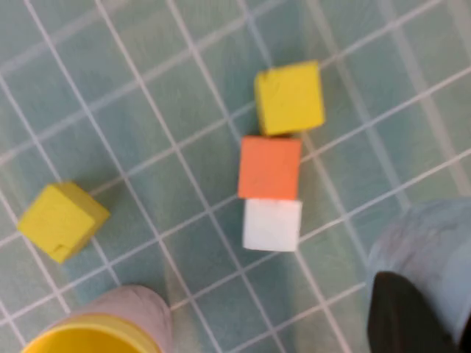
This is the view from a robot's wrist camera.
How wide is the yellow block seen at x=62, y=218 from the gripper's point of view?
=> About 1.6 in.
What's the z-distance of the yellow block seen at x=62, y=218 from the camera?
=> Its depth is about 10.4 in.
